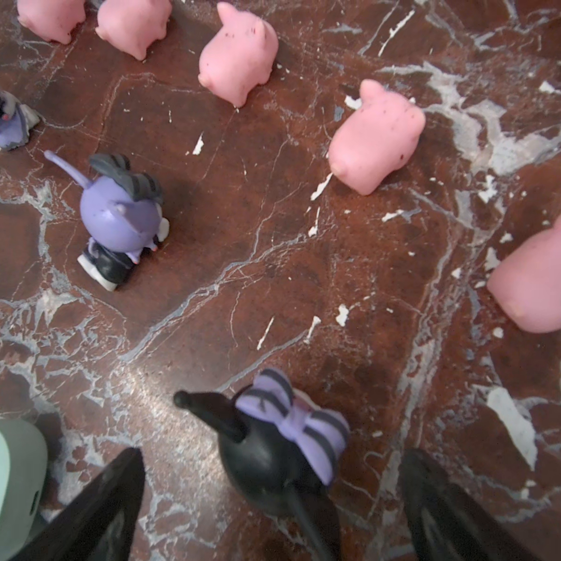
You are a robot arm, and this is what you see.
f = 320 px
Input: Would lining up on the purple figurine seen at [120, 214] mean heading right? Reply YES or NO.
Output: NO.
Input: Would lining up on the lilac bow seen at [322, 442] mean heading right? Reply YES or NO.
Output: YES.
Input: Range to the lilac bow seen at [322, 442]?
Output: Approximately 80 mm.
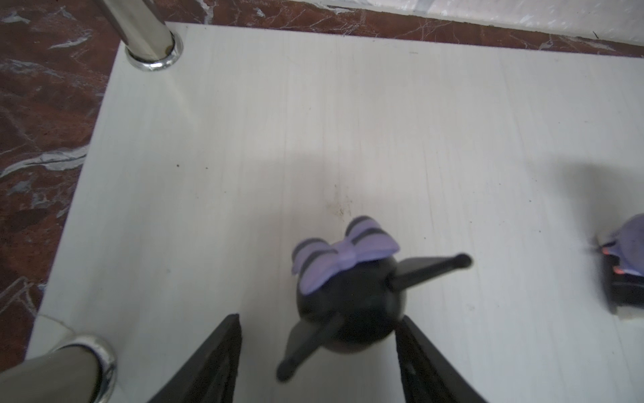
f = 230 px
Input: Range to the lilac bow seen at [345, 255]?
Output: Approximately 62 mm.
